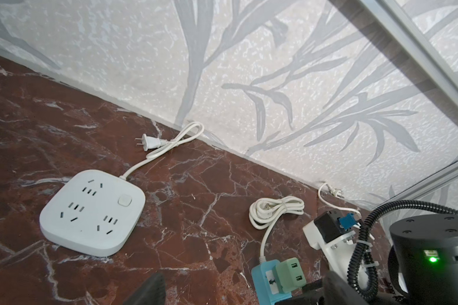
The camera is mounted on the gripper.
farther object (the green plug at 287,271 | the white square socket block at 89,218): green plug
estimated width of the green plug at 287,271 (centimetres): 5
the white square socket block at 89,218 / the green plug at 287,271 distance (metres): 0.29
